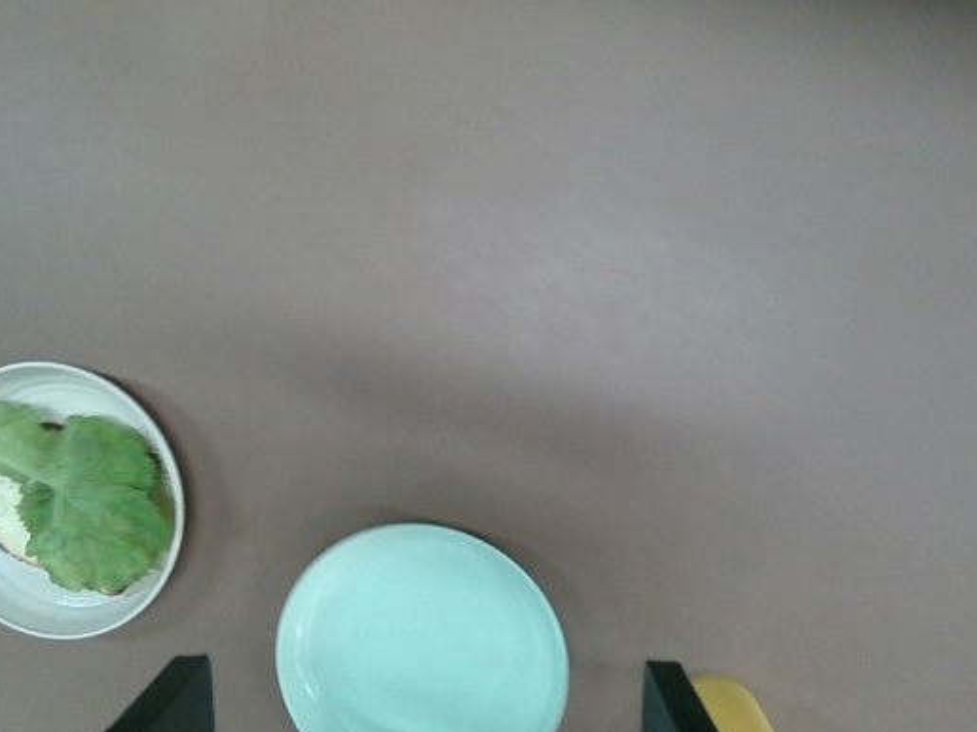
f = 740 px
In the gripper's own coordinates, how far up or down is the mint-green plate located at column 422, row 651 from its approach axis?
down: 146 mm
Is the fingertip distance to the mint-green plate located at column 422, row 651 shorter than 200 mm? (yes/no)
no
